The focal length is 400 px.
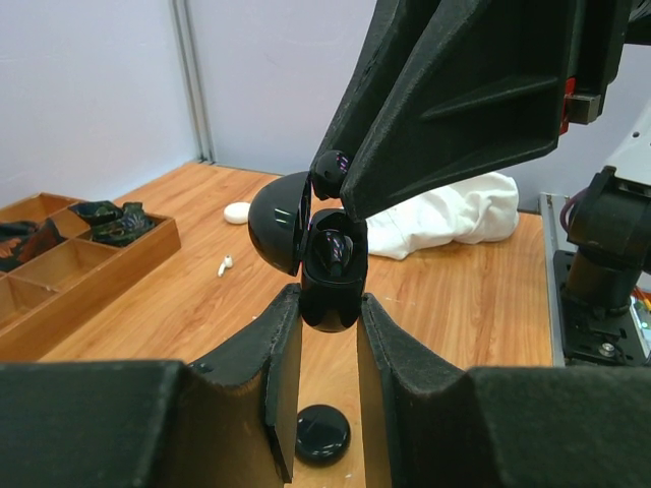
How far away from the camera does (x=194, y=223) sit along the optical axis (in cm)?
63.3

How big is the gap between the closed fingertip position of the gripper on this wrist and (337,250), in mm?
37

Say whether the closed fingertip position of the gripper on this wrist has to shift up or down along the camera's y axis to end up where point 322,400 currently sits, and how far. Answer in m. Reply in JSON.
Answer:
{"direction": "down", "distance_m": 0.116}

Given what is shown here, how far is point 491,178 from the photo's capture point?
543 mm

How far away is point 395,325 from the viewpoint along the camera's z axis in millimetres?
105

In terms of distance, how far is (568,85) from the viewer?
133mm

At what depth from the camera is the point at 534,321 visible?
43.1 centimetres

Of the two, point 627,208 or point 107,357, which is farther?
point 107,357

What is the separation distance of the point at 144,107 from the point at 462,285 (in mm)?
679

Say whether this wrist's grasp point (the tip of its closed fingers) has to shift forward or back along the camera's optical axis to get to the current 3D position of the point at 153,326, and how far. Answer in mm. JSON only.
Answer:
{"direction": "forward", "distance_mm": 282}

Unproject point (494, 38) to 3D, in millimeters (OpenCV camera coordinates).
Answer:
(50, -65, 121)

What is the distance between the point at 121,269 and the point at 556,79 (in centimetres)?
48.0

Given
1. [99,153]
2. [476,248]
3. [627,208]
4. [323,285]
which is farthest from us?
[99,153]

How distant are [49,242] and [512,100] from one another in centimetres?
52.8

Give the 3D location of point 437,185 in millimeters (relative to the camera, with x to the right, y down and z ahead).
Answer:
(36, -21, 134)

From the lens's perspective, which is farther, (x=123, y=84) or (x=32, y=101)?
(x=123, y=84)

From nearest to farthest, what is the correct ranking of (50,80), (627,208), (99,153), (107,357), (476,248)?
(627,208) < (107,357) < (476,248) < (50,80) < (99,153)

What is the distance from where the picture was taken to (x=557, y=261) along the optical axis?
516 millimetres

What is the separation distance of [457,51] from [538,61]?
32 mm

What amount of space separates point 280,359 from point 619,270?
43.8cm

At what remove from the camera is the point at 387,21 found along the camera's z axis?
130 millimetres

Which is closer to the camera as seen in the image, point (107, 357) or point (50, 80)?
point (107, 357)

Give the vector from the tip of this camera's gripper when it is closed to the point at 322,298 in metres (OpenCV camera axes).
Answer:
(-0.002, -0.004, -0.033)

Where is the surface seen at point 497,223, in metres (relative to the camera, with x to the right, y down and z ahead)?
(0.229, -0.034, 0.545)

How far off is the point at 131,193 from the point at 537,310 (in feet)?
2.263

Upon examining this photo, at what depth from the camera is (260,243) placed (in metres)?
0.115

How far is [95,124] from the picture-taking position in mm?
684
